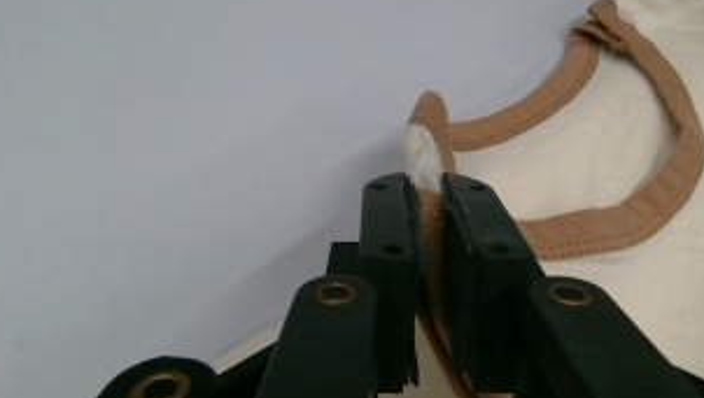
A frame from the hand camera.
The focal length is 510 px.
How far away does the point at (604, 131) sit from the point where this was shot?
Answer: about 7.0 inches
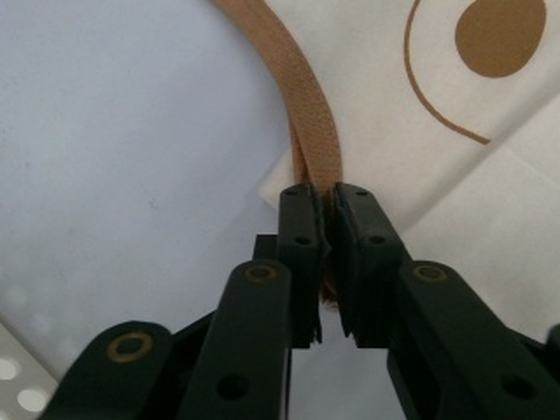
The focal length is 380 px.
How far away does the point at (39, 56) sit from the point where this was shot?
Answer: about 5.4 inches
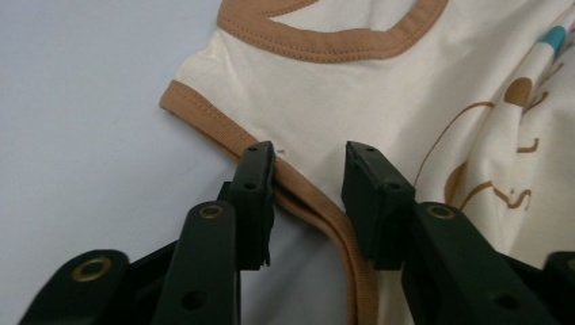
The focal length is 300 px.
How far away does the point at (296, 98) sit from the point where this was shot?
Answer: about 4.6 inches
